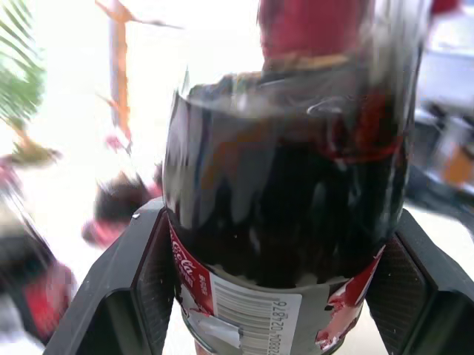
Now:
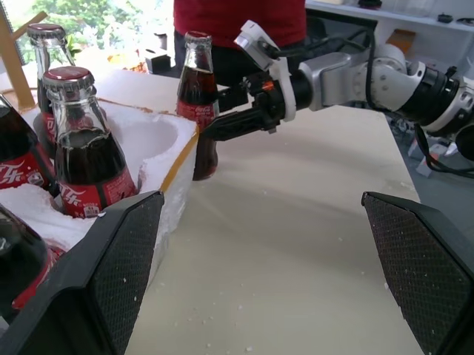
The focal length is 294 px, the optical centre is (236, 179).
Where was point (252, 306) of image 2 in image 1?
out of view
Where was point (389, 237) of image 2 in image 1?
on the gripper
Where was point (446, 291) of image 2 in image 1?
on the gripper
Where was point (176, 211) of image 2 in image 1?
hidden
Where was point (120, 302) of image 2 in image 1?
on the gripper
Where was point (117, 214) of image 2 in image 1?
on the gripper
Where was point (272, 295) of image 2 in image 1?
out of view
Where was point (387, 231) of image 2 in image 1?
on the gripper
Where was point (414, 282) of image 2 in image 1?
on the gripper
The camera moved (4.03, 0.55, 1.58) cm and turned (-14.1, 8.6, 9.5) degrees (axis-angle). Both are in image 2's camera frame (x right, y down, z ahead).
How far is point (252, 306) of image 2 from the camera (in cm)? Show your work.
In image 1: out of view, so can't triangulate
Depth ≈ 26.3 cm
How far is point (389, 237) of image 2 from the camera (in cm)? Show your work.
In image 1: it moves with the camera, so can't triangulate
Depth ≈ 8.6 cm
